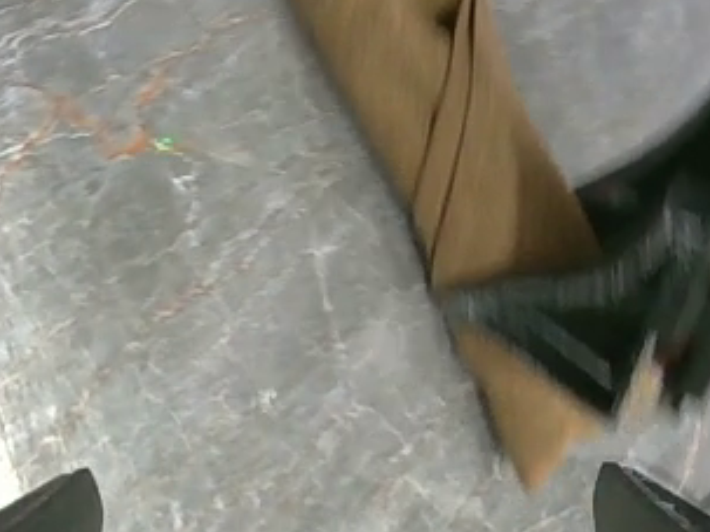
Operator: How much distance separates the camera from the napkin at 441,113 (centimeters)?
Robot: Close to 30.9 cm.
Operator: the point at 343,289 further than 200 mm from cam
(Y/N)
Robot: Y.
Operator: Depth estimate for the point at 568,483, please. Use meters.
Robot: It's 0.462 m away.
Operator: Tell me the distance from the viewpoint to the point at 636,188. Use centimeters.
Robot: It's roughly 32.6 cm from the lens.
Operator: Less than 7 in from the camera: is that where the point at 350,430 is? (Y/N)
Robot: N.
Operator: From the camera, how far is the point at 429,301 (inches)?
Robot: It's 14.6 in away.
